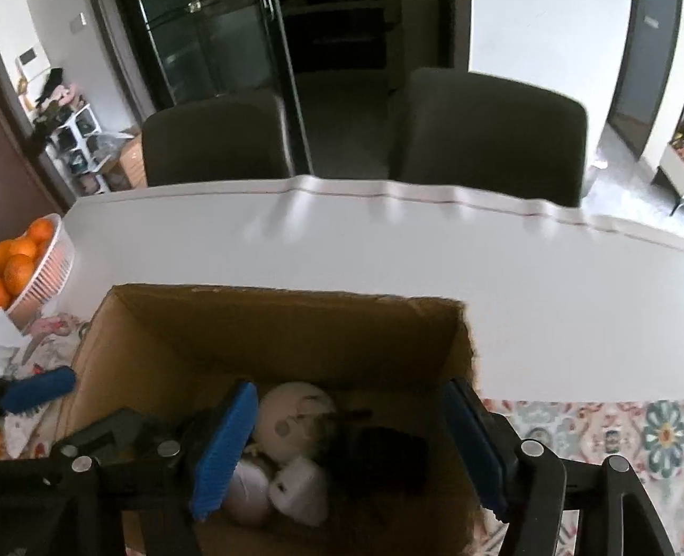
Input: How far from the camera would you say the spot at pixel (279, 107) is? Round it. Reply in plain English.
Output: Somewhere near 48 centimetres.
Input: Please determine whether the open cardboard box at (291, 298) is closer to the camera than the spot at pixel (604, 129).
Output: Yes
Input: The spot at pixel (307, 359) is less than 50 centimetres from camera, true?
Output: Yes
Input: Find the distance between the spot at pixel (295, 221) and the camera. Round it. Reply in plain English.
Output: Somewhere near 43 centimetres.
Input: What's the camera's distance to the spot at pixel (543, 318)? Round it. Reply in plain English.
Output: Roughly 30 centimetres from the viewpoint.
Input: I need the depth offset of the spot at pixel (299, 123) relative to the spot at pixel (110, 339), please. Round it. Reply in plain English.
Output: The spot at pixel (299, 123) is 129 centimetres farther back.
